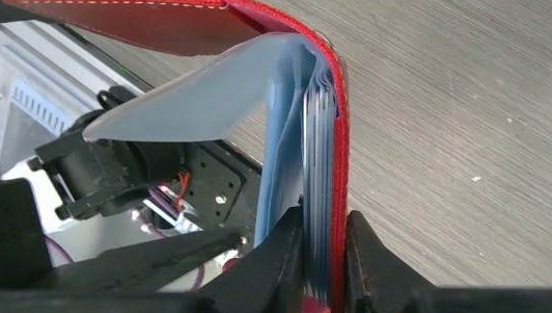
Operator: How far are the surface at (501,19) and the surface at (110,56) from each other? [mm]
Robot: Straight line: 427 millimeters.
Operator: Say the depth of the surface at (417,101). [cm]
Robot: Roughly 38.9 centimeters.
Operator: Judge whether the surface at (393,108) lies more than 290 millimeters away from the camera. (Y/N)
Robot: Y
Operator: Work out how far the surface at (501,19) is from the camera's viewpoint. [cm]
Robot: Roughly 34.2 centimeters from the viewpoint.
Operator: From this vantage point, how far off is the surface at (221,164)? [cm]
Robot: Approximately 49.4 centimeters.
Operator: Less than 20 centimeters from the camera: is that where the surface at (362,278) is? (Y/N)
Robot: Y
